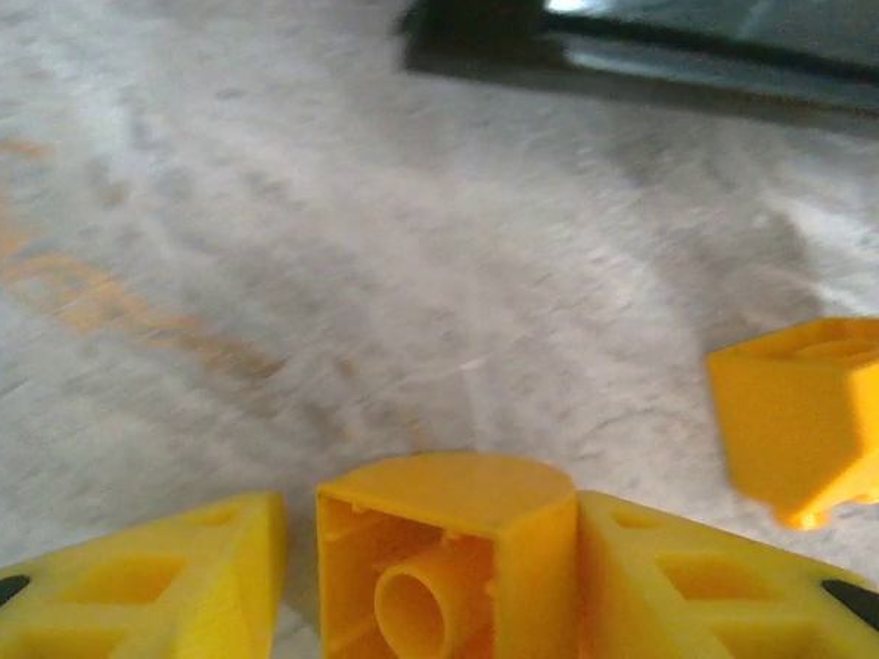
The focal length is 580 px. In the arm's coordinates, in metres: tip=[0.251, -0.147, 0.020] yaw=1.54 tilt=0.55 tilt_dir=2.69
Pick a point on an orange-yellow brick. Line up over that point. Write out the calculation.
Orange-yellow brick: at (450, 578)
Where the gripper would land: (422, 523)
Offset right in the picture ≈ -0.001 m
Offset up in the picture ≈ -0.001 m
Picture right, in the arm's axes = (cos(yaw), sin(yaw)) = (cos(1.54), sin(1.54)) = (0.031, 1.000)
Picture up, in the arm's axes = (-sin(yaw), cos(yaw)) = (-1.000, 0.031)
Move = offset right × picture right + offset up × picture up = -0.001 × (0.031, 1.000) + (-0.001) × (-1.000, 0.031) = (0.001, -0.001) m
Goal = tip + move = (0.251, -0.147) + (0.001, -0.001) = (0.252, -0.148) m
Distance to move = √(0.001² + (-0.001)²) = 0.001 m
Lined up before moving (within 0.02 m)? 0.001 < 0.02, so yes
